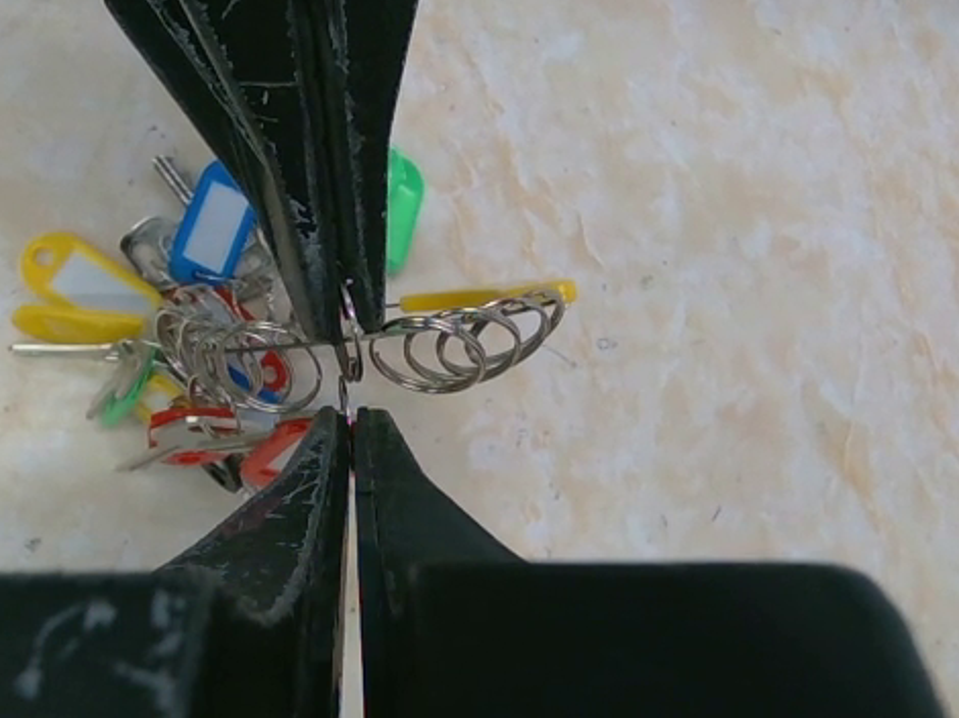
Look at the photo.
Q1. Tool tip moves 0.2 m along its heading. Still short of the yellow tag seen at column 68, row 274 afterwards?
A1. no

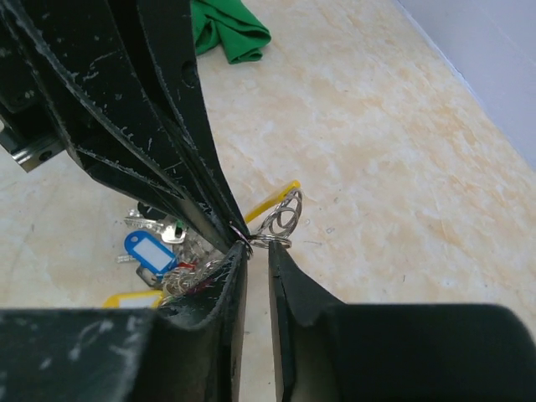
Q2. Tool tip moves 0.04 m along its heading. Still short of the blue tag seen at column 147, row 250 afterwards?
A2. yes

